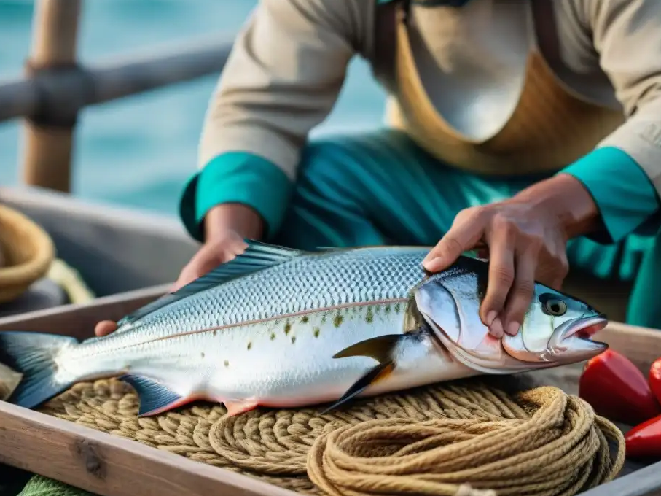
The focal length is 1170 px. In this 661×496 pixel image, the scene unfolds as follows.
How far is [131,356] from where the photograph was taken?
212 cm

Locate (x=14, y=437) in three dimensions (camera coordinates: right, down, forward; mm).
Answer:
(-530, 318, 1974)

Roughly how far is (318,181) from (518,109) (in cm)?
51

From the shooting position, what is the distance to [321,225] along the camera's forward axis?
9.11 ft

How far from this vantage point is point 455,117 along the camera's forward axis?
9.08 ft

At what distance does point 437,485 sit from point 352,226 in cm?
128

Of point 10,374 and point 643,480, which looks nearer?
point 643,480

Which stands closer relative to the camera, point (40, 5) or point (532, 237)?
point (532, 237)

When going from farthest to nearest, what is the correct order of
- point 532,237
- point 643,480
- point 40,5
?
point 40,5
point 532,237
point 643,480

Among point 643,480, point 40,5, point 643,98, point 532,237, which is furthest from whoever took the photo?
point 40,5

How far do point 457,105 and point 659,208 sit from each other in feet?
1.91

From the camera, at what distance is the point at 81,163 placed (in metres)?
12.5

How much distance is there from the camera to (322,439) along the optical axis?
1802mm

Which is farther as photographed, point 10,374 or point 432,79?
point 432,79

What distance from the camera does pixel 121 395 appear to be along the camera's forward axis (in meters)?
2.18

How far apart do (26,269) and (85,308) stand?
61 cm

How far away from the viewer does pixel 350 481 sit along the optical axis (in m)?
1.63

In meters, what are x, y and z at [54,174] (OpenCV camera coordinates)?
(-1.09, -0.29, 4.64)

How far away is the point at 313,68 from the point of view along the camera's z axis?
280 centimetres

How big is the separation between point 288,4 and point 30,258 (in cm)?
108

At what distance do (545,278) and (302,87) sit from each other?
920 millimetres

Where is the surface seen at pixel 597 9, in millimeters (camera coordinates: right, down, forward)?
(572, -510, 2500)

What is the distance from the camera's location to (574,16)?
8.41ft
